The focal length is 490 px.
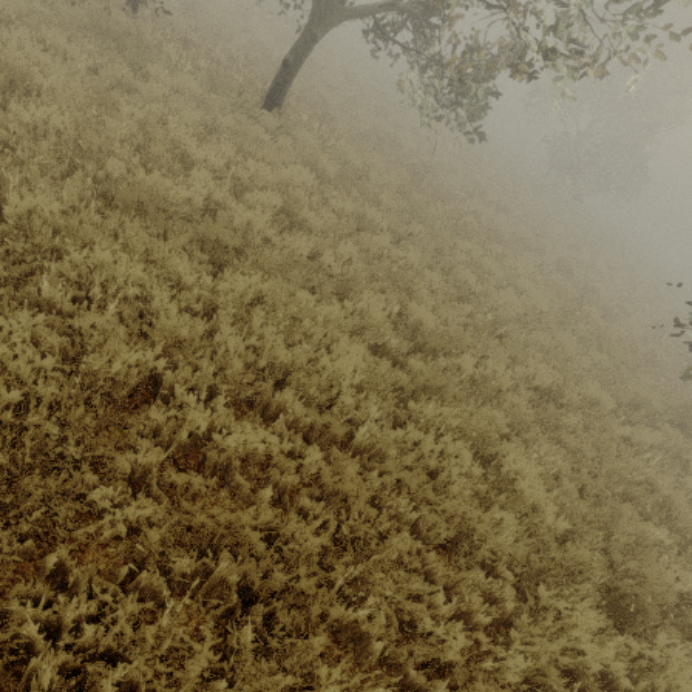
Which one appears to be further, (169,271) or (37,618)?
(169,271)

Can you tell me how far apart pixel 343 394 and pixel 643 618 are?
395 centimetres

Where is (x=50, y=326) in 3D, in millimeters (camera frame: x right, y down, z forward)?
(-2489, -158, 3934)

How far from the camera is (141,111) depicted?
26.4ft

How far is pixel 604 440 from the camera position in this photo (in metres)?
7.93

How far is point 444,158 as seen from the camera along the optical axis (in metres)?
22.0

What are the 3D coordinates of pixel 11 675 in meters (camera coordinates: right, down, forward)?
(-1.75, 1.72, 2.22)

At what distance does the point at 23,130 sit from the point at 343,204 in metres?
5.48

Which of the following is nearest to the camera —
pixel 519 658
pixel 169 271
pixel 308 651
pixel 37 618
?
pixel 37 618

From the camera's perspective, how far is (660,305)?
77.2ft

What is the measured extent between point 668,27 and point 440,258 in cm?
492

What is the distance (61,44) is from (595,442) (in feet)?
34.1

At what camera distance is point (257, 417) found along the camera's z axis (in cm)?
460

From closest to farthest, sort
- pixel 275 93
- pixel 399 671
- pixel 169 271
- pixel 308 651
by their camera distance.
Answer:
pixel 308 651 → pixel 399 671 → pixel 169 271 → pixel 275 93

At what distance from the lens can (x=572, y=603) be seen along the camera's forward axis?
4743 millimetres

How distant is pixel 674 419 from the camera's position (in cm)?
1146

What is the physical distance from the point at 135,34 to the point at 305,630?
1200 cm

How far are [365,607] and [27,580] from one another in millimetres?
2297

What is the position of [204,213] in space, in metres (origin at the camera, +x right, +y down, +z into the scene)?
(-2.11, -1.90, 7.32)

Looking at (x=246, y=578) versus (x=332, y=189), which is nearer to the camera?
(x=246, y=578)

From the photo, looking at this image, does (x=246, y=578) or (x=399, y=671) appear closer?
(x=246, y=578)

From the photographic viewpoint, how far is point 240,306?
18.0 ft
